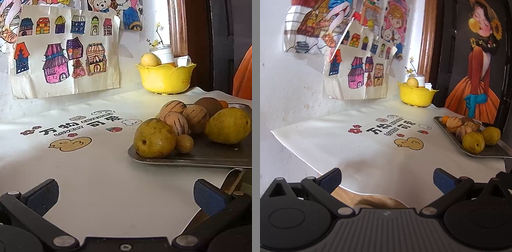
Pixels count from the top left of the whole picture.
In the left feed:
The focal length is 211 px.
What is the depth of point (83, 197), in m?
0.204
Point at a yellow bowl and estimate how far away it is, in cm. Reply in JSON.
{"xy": [164, 77], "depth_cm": 64.1}
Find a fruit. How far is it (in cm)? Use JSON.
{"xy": [191, 125], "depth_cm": 32.7}
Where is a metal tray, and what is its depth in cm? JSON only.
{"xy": [249, 158], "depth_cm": 23.3}
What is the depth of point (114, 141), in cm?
34.4
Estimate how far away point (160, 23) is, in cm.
76.1
